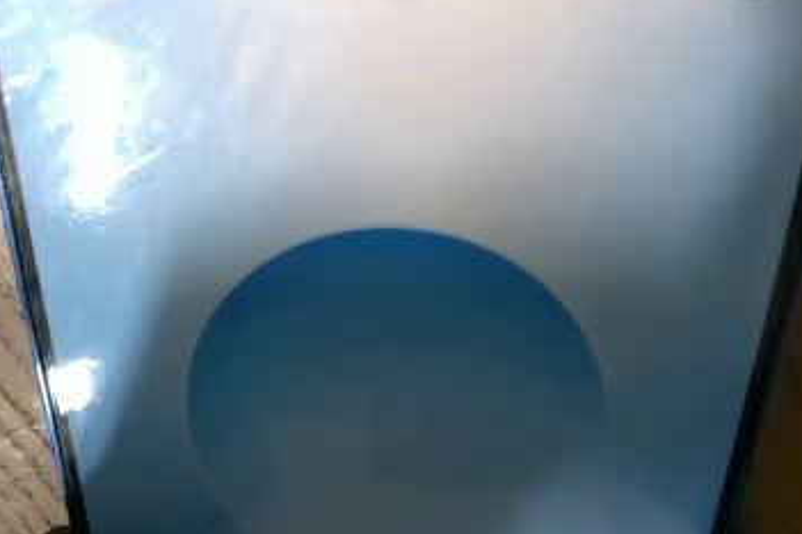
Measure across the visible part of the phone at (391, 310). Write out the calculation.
Physical size ≈ 7.7 cm
Endpoints: (26, 310), (787, 310)
Size in pixels = 787 − 26 = 761 px
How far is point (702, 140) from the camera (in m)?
0.066
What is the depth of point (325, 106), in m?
0.065
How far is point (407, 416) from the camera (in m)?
0.078
